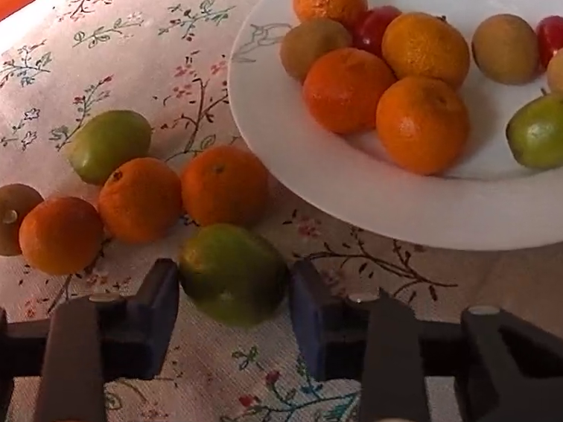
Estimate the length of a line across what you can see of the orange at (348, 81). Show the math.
True span ≈ 3.1 cm
Edges: (328, 129), (361, 50)
Span in pixels = √((361 - 328)² + (129 - 50)²) = 86 px
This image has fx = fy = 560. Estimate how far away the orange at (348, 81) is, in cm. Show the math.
Depth = focal length · true span / span in pixels = 560 · 3.1 / 86 = 20.2 cm
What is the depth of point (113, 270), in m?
0.20
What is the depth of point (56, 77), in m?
0.30
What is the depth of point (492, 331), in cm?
7.7
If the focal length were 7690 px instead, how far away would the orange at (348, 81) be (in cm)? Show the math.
Depth = focal length · true span / span in pixels = 7690 · 3.1 / 86 = 277.2 cm
